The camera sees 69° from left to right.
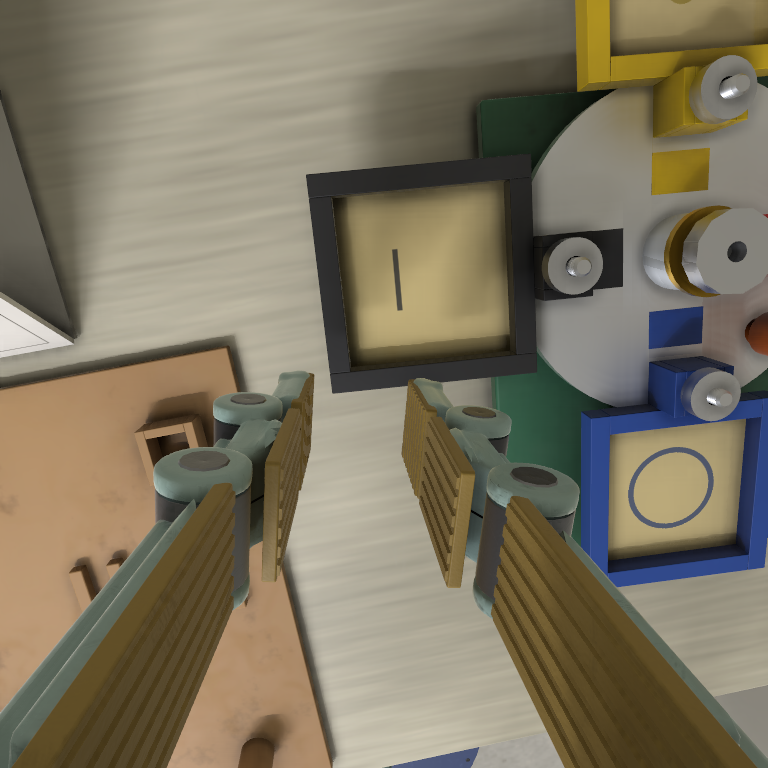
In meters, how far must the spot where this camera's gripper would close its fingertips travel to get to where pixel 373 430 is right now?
0.135

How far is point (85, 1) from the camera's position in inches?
10.70

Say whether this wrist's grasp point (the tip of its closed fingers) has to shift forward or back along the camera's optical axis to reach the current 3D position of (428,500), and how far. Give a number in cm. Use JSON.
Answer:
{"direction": "back", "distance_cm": 3.3}

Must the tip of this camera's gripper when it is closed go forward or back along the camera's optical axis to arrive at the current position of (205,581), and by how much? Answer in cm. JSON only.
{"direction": "back", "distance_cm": 9.8}

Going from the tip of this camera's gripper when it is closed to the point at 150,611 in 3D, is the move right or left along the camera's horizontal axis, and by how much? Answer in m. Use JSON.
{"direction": "left", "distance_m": 0.023}

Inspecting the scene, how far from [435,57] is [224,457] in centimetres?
25.7

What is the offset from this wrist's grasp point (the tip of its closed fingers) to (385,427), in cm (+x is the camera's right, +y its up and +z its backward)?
(0.9, -0.8, -13.5)

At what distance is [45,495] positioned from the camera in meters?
0.319

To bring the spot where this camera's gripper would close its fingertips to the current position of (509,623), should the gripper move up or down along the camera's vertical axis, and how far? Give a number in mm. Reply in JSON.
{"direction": "down", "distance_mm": 32}

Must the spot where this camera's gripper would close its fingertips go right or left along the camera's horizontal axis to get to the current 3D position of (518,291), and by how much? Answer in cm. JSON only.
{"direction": "right", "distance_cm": 7.1}

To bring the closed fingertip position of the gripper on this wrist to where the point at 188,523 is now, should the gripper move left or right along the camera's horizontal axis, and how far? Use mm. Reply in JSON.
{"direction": "left", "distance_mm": 26}

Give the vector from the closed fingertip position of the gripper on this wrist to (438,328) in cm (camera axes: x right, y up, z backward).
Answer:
(3.5, 4.6, -7.3)

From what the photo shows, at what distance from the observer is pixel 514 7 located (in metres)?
0.287

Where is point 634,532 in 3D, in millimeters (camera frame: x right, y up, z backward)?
(139, -83, -307)

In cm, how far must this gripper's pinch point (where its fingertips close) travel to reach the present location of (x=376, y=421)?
13.3

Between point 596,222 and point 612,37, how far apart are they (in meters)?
0.079

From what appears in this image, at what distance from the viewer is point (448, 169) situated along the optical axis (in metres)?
0.245

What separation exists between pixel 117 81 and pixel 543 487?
0.957 ft

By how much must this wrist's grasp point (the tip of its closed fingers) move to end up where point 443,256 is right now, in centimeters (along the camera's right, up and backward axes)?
(3.7, 7.9, -6.5)

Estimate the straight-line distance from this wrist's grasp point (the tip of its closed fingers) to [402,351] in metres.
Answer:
0.084
